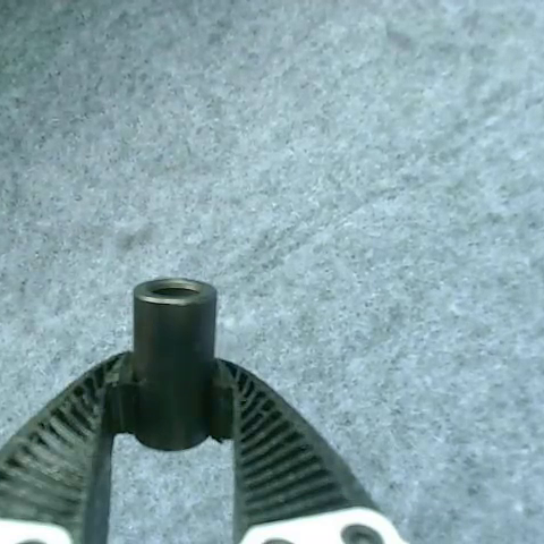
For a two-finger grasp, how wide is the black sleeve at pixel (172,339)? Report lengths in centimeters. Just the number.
1.9

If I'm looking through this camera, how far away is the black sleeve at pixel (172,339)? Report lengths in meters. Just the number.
0.111

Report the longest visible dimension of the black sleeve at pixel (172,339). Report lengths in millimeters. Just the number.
40

